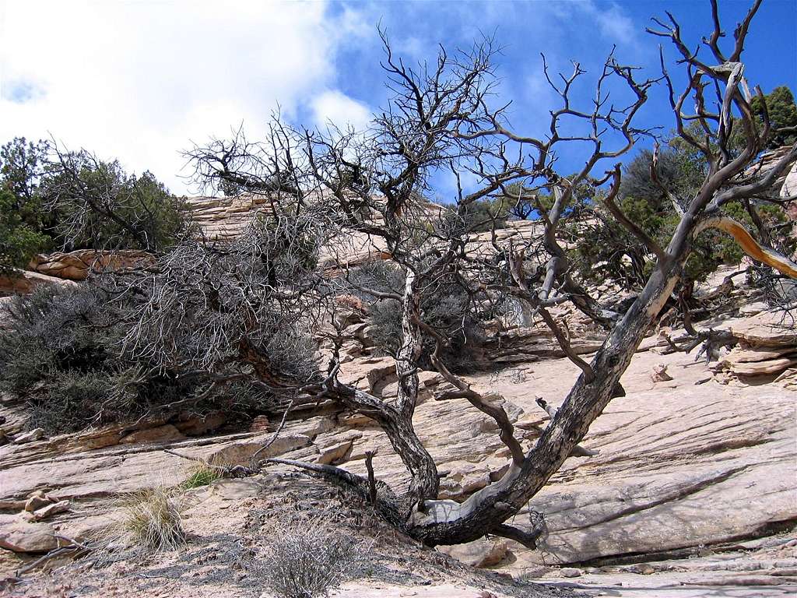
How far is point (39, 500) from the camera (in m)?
6.543
